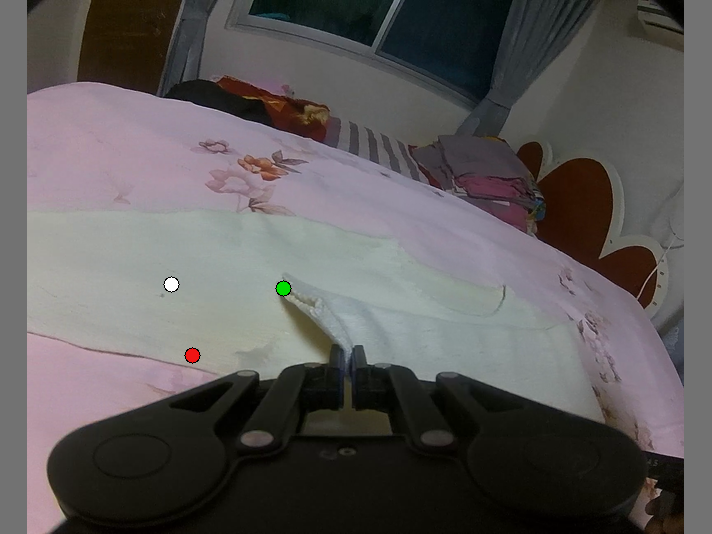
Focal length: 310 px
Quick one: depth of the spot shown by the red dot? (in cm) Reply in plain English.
Its depth is about 14.9 centimeters.

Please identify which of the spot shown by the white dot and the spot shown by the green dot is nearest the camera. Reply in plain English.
The spot shown by the white dot, by the look of it.

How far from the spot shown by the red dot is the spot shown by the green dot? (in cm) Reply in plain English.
Close to 7.8 centimeters.

